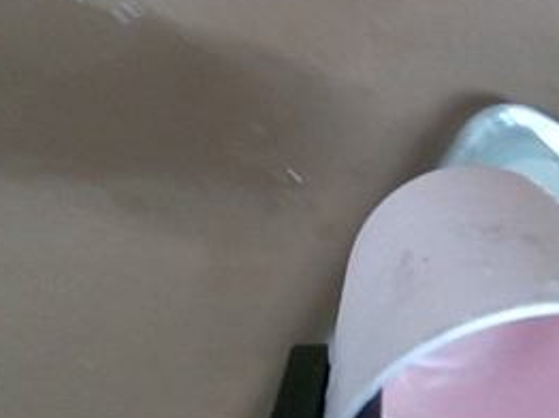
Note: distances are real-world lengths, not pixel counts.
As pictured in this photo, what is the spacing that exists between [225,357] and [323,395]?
22.1cm

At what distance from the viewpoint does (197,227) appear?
344mm

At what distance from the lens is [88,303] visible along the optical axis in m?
0.362

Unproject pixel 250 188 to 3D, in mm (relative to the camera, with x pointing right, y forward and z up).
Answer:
(-11, 335, 9)

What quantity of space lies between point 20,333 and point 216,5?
165 millimetres

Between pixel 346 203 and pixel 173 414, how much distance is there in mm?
126

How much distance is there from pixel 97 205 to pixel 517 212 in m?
0.216

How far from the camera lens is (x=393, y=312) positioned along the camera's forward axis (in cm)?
14.1

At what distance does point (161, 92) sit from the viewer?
0.321 metres

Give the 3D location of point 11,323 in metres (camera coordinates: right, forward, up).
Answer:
(-0.110, 0.368, -0.046)

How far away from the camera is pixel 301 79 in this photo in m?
0.315

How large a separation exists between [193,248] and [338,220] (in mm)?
60

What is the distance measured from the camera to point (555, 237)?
0.148 metres

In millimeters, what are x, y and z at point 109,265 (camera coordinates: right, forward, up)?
(-68, 354, -22)

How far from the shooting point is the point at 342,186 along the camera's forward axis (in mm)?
332

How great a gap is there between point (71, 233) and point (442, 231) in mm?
221

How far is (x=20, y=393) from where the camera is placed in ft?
1.254

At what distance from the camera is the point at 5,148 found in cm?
33.5
